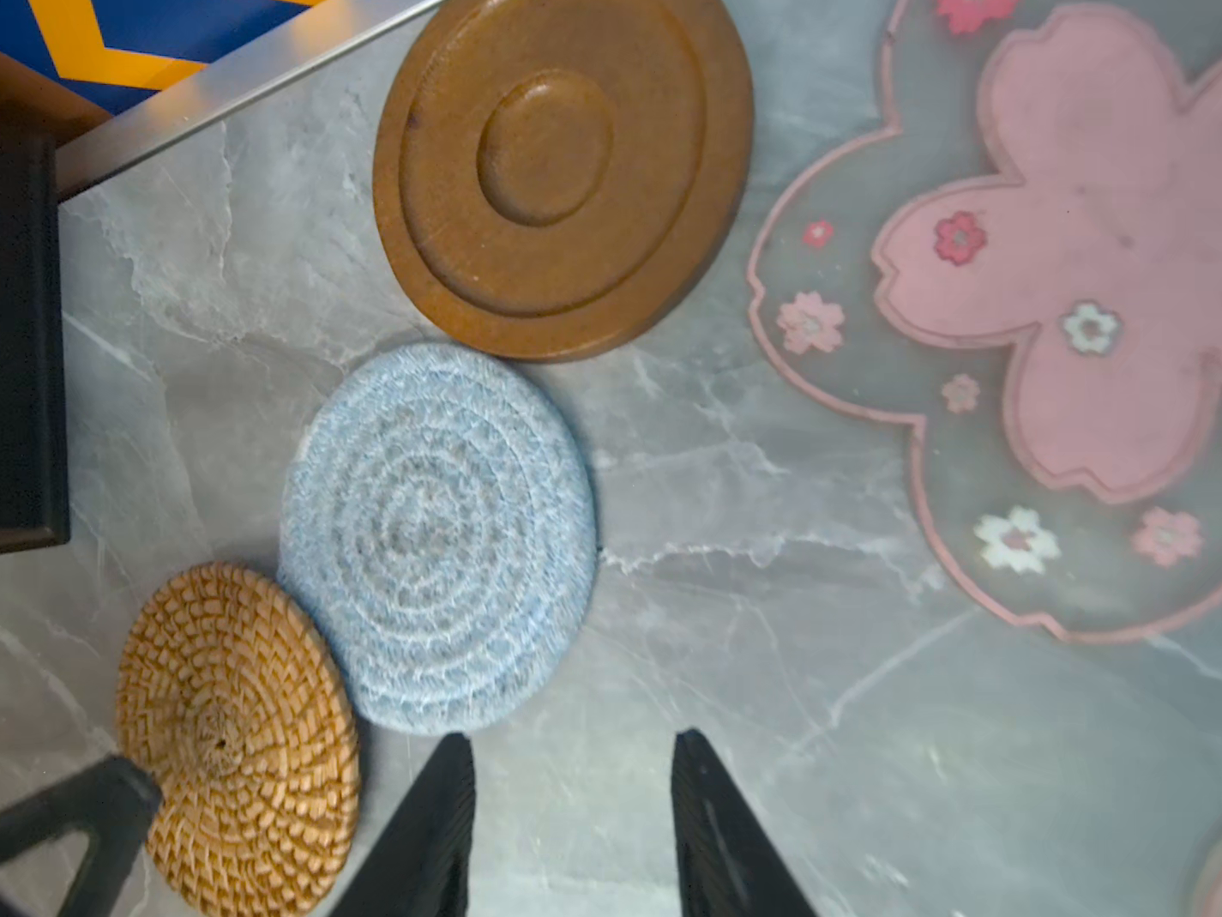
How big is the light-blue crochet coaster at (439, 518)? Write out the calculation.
Real span: about 10.3 cm
Edge pixels: (348, 379), (535, 691)
Span in the image = sqrt((535 - 348)^2 + (691 - 379)^2) = 364 px
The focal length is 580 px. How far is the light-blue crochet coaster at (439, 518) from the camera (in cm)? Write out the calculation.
Distance = focal length * real span / span in the image = 580 * 10.3 / 364 = 16.4 cm
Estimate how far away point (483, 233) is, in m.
0.166
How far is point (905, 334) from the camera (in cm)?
13.6
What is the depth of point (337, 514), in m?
0.179
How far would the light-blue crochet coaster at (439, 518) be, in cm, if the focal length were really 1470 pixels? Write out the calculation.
Distance = focal length * real span / span in the image = 1470 * 10.3 / 364 = 41.6 cm
